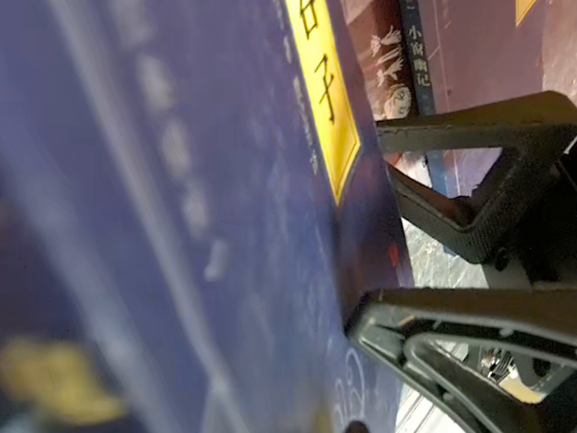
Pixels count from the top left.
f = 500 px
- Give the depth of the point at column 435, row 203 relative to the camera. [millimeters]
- Somewhere near 180 millimeters.
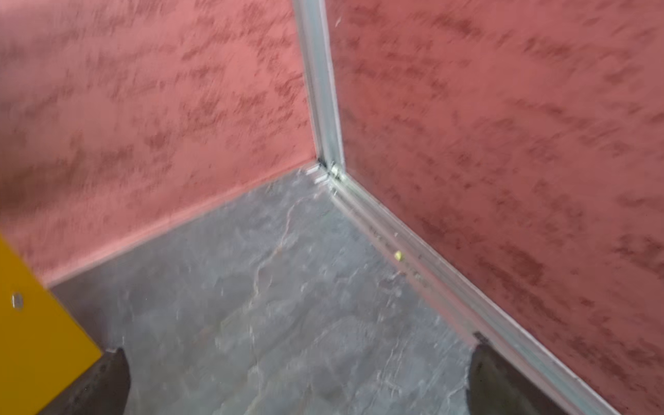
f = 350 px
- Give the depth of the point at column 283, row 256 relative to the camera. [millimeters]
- Somewhere near 424 millimeters.
